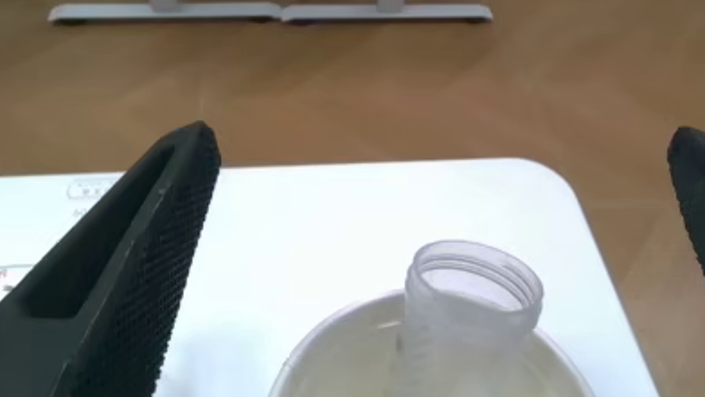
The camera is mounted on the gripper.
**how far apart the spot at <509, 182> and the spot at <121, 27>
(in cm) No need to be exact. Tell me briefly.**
Looks like 150 cm.

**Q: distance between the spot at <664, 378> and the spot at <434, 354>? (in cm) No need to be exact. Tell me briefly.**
Just about 101 cm.

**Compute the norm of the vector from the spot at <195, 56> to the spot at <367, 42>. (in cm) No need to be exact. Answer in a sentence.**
That's roughly 44 cm.

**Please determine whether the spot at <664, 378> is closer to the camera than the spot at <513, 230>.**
no

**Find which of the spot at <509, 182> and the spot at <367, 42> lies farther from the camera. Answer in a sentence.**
The spot at <367, 42> is further.

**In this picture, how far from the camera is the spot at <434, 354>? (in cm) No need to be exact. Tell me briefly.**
About 14 cm from the camera.

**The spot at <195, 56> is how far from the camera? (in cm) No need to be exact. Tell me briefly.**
Close to 149 cm.

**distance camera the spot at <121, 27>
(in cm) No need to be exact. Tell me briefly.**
Close to 156 cm.

